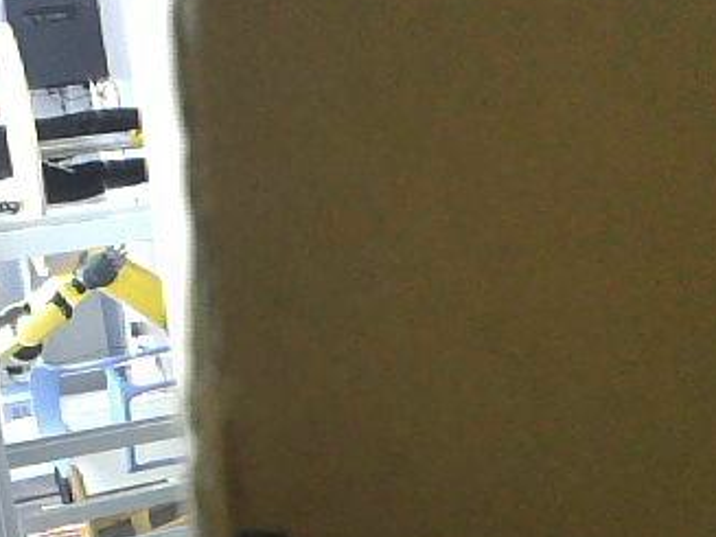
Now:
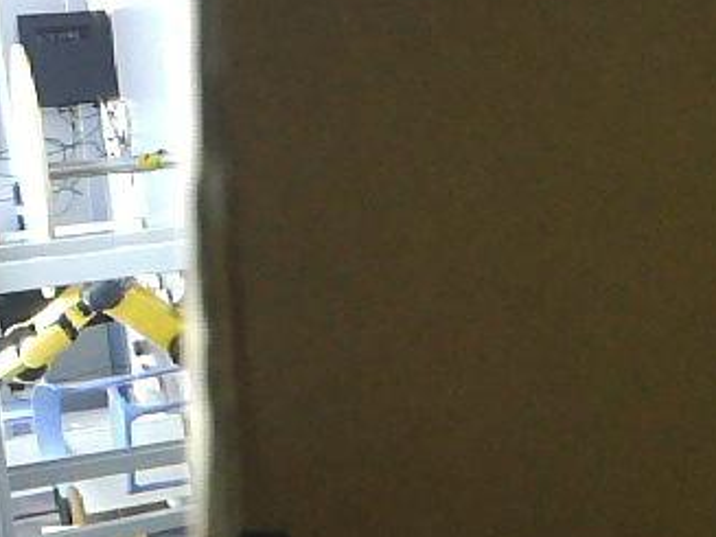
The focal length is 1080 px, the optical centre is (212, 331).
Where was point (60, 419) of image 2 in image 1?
[58, 402]
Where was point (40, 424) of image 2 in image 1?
[39, 407]
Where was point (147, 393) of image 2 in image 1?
[144, 373]
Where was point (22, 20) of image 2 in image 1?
[9, 2]
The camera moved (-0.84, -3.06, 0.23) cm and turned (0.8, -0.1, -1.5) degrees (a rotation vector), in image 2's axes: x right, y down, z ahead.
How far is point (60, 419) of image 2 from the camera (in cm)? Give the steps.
In image 1: (58, 402)
Lens distortion: small
With the camera's turn undone = (58, 402) rotated by (-0.8, 0.1, 1.5) degrees = (58, 413)
Disparity in y = 413 - 419 = -6 px, too small to triangulate
Depth by eye ≈ 496.2 cm
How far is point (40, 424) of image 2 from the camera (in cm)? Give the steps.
In image 1: (39, 407)
Lens distortion: small
With the camera's turn undone = (39, 407) rotated by (-0.8, 0.1, 1.5) degrees = (39, 418)
Disparity in y = 418 - 424 = -6 px, too small to triangulate
Depth by eye ≈ 492.1 cm
